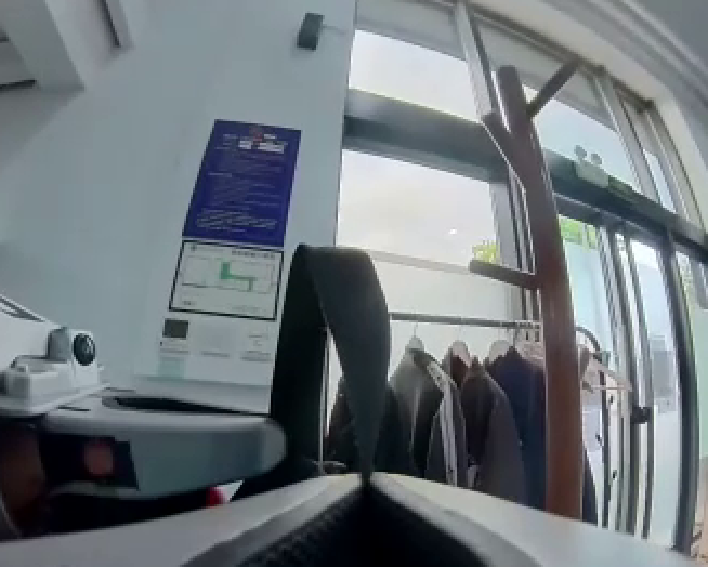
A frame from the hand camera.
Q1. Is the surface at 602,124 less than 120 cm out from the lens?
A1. No.

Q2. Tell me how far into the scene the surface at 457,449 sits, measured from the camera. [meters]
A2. 0.597 m.

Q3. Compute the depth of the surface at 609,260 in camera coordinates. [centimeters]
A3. 171.0 cm.

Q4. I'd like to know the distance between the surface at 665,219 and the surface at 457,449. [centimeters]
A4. 279.2 cm.

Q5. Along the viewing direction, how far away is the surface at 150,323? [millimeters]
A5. 802 mm.

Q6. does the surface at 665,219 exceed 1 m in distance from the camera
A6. Yes.

